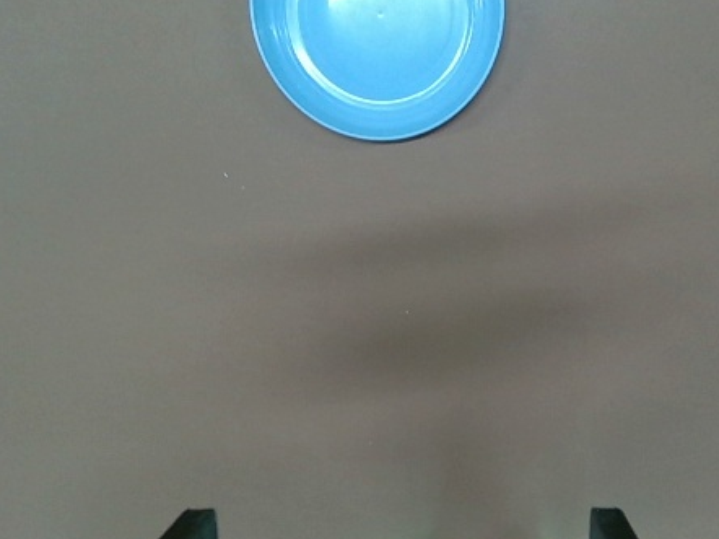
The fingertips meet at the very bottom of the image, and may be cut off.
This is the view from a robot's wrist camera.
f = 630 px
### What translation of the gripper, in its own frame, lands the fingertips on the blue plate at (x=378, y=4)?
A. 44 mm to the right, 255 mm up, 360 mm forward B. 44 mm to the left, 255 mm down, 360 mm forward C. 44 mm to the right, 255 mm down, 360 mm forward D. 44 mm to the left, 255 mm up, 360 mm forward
D

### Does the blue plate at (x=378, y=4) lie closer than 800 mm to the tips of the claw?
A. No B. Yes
B

